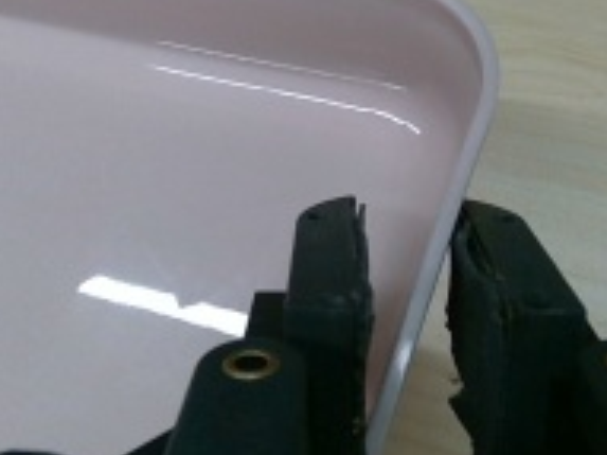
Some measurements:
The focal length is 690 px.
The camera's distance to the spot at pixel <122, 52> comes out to 188 mm.
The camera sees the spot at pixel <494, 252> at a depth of 86 mm.
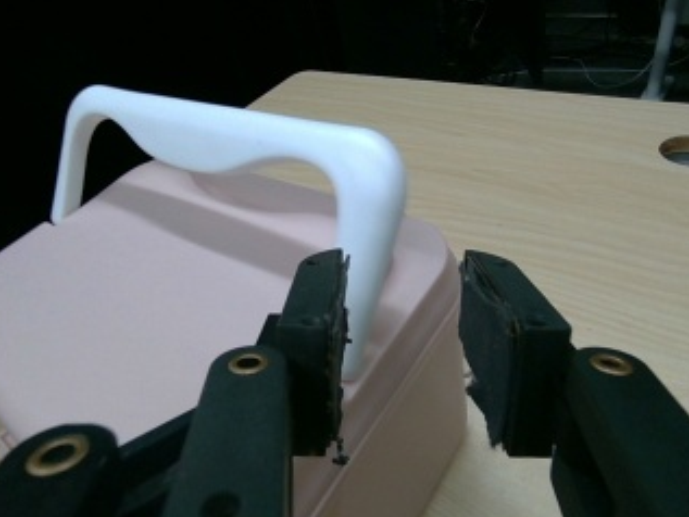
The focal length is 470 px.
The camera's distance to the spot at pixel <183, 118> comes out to 190 mm.
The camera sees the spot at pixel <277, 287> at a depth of 180 mm.
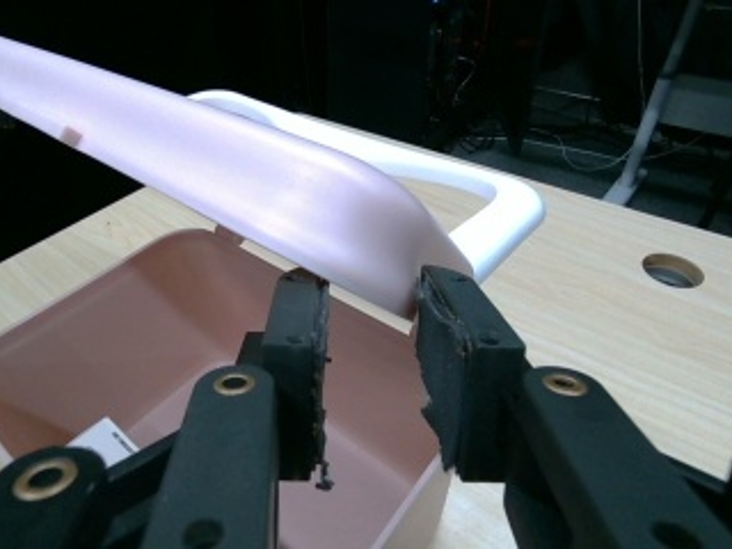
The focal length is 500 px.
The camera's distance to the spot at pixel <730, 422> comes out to 356 mm.
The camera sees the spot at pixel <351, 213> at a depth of 95 mm.
